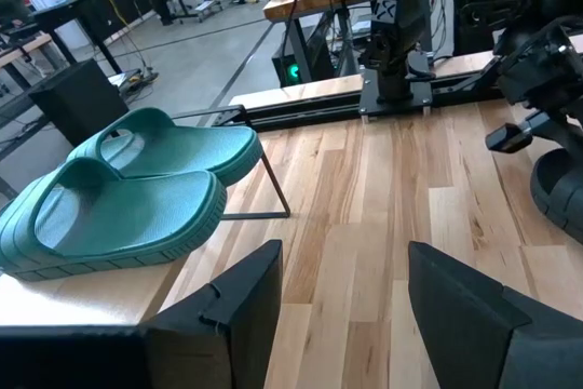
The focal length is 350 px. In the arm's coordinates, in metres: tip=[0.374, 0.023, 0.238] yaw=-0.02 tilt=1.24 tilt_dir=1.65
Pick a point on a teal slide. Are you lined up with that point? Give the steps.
Teal slide: pixel (92, 220)
Going straight down, the gripper lands: below the image
Error right in the image ≈ -0.244 m
Error up in the image ≈ 0.156 m
Image right, in the arm's axes = (cos(yaw), sin(yaw)) = (cos(-0.02), sin(-0.02)) = (1.000, -0.020)
Image up, in the arm's axes = (-sin(yaw), cos(yaw)) = (0.020, 1.000)
Move = error right × image right + error up × image up = -0.244 × (1.000, -0.020) + 0.156 × (0.020, 1.000) = (-0.241, 0.161) m
New position = tip + move = (0.374, 0.023) + (-0.241, 0.161) = (0.133, 0.184) m
Length of the move = √((-0.241)² + 0.161²) = 0.290 m
Lined up (within 0.02 m)? 0.290 ≥ 0.02, so no
